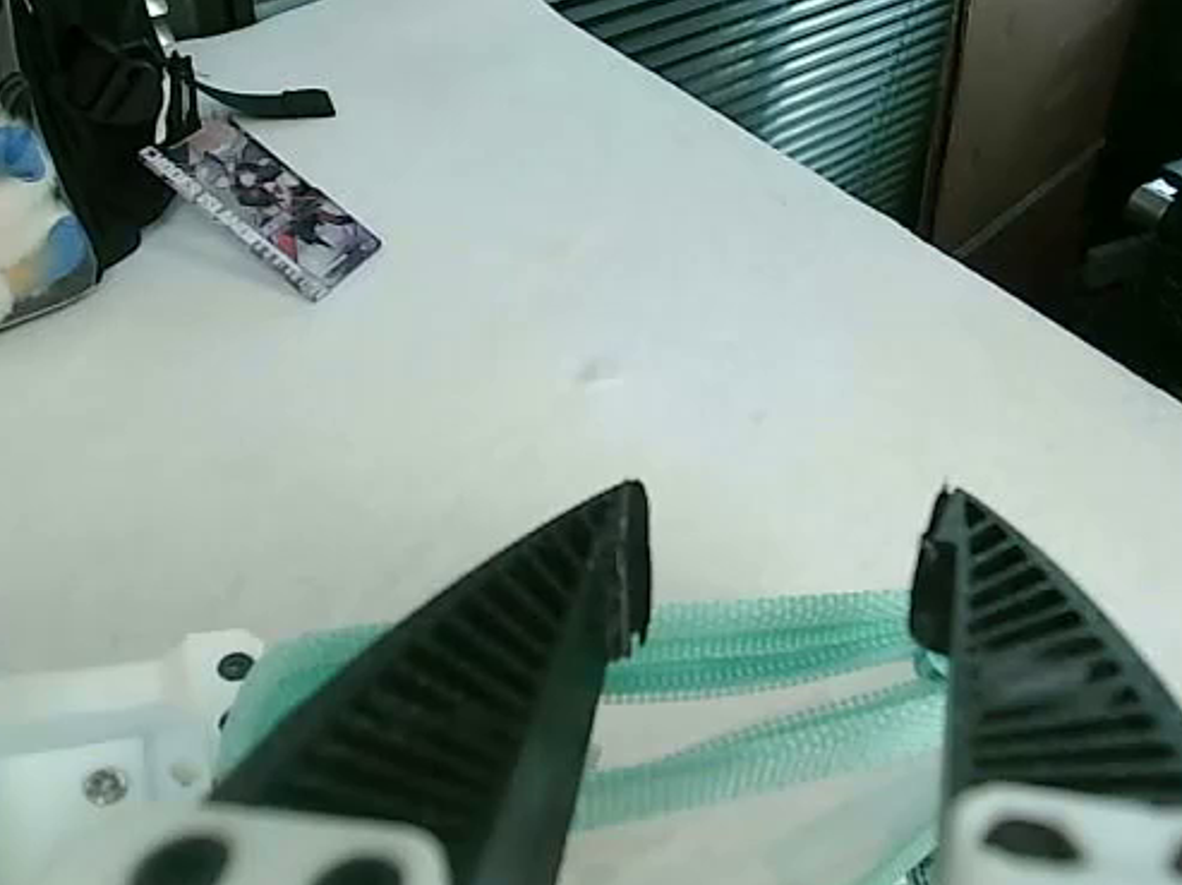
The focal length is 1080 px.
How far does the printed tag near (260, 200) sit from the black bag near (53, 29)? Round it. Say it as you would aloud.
ten centimetres

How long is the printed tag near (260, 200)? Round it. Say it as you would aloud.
nine centimetres

